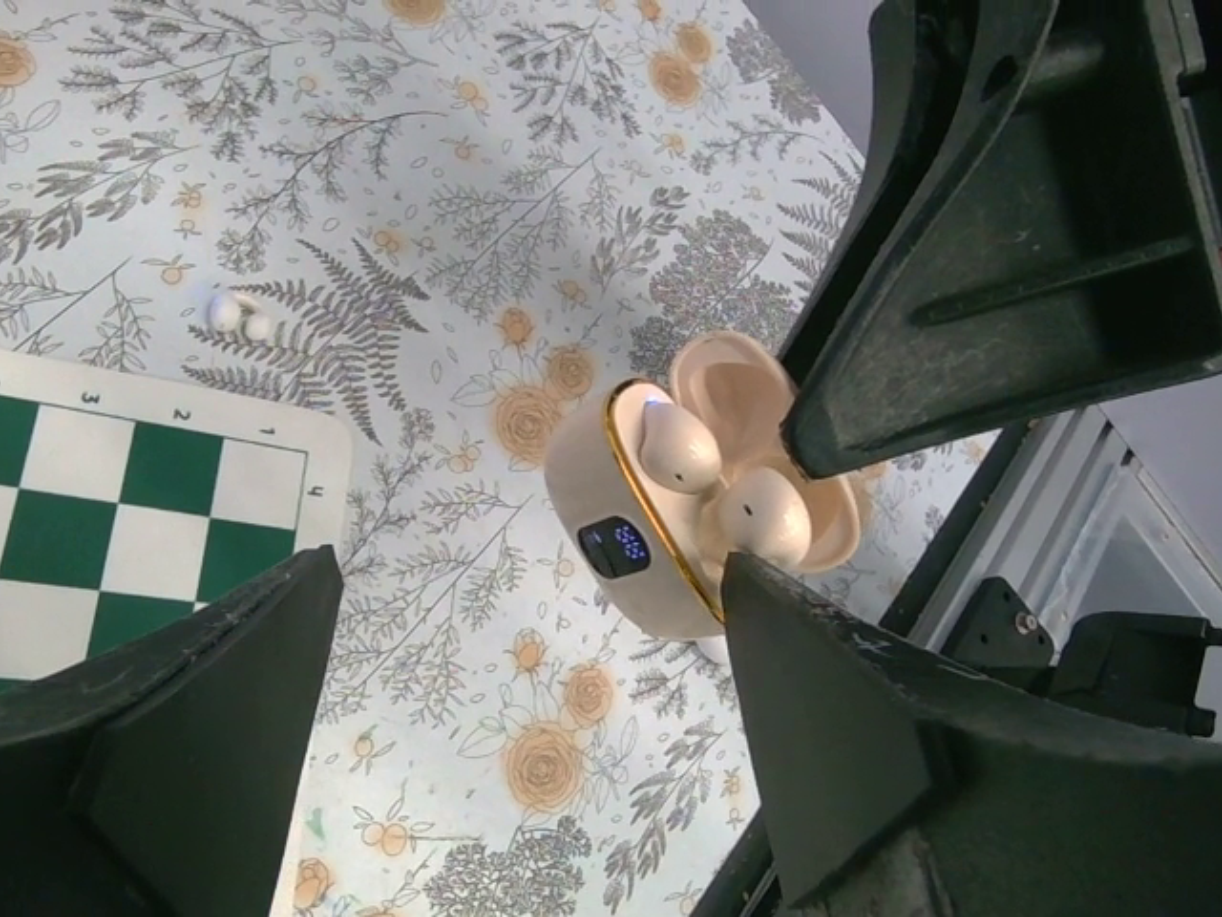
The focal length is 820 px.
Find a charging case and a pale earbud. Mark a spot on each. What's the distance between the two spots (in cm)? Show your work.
Charging case: at (638, 524), depth ≈ 15.0 cm
Pale earbud: at (678, 453), depth ≈ 14.7 cm
Difference across the image ≈ 1.4 cm
Depth difference = 15.0 - 14.7 = 0.3 cm
Total distance = √(difference across the image² + depth difference²) = √(1.4² + 0.3²) = 1.4 cm
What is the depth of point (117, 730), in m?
0.073
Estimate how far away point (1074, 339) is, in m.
0.157
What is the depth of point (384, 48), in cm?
46.0
